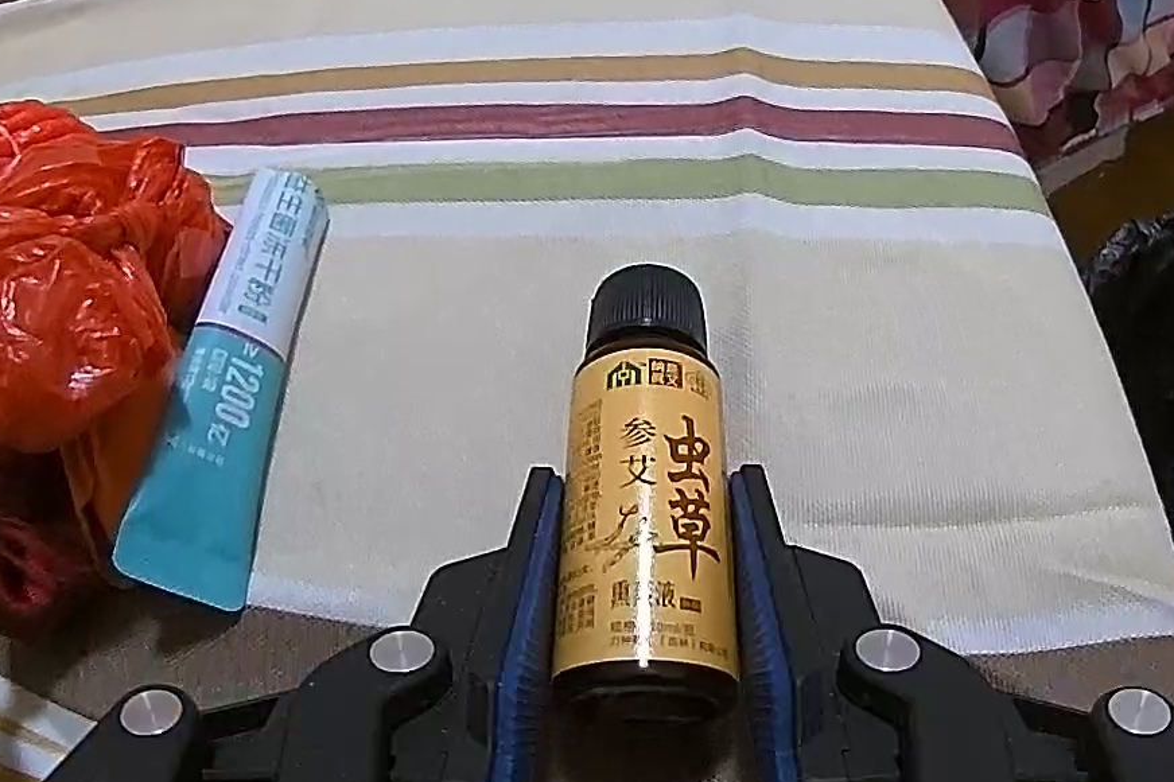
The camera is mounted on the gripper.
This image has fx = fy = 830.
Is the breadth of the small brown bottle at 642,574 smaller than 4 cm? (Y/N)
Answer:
Y
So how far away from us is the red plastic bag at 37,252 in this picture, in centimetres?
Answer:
It's about 10.7 cm away.
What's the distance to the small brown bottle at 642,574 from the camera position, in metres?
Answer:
It's about 0.096 m away.
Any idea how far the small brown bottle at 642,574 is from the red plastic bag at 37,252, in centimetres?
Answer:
Best guess: 10.6 cm.
